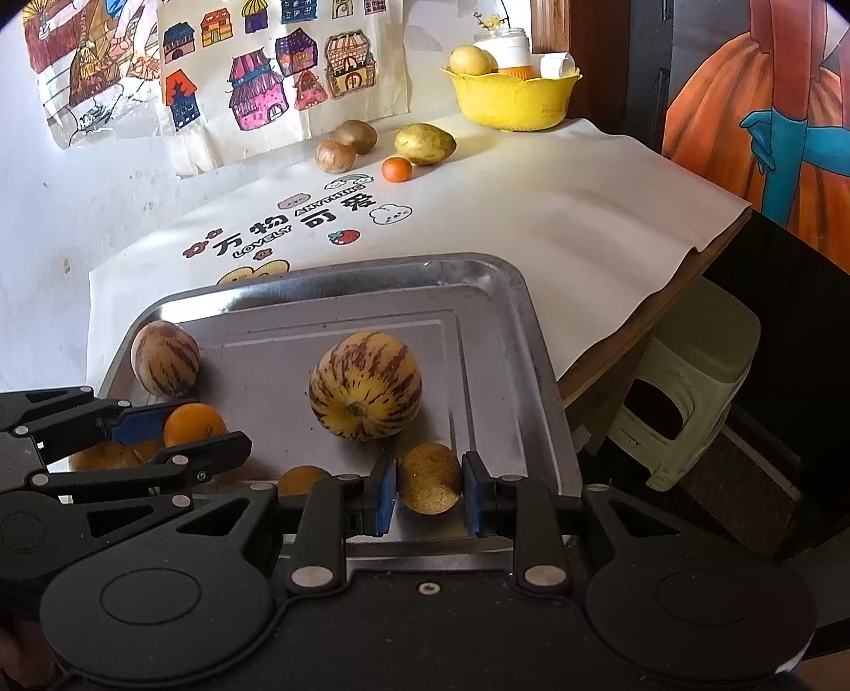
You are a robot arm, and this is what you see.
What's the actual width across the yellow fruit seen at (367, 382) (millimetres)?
51 millimetres
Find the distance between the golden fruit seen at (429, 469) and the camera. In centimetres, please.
13.3 centimetres
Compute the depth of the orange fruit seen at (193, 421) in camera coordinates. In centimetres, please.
16.8 centimetres
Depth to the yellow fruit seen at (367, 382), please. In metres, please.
0.167 metres
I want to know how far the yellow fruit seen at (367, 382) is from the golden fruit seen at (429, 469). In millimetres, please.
51 millimetres
